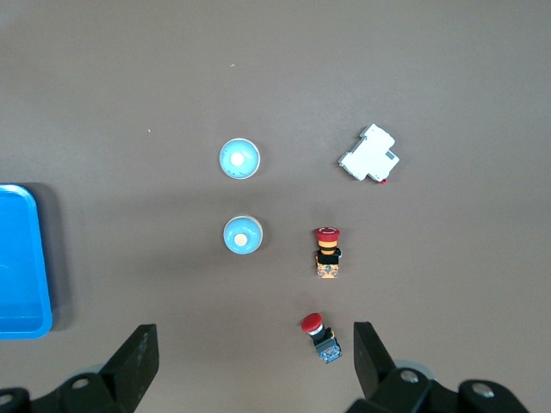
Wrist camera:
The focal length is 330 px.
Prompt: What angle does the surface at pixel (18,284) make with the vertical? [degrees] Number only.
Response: 90

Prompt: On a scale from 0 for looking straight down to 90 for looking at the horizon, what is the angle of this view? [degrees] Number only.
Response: 9

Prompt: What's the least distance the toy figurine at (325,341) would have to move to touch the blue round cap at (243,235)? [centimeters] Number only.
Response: 15.0

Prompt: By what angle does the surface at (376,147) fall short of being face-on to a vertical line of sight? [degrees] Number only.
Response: 0

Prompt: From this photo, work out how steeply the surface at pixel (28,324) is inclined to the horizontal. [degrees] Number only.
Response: 60

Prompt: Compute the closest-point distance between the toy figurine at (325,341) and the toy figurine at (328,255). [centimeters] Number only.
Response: 7.0

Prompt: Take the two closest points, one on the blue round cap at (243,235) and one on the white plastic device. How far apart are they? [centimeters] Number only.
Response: 15.3

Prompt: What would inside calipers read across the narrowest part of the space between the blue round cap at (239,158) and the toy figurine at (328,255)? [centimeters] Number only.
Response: 13.3

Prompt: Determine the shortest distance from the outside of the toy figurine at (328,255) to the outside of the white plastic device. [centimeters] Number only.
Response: 8.5

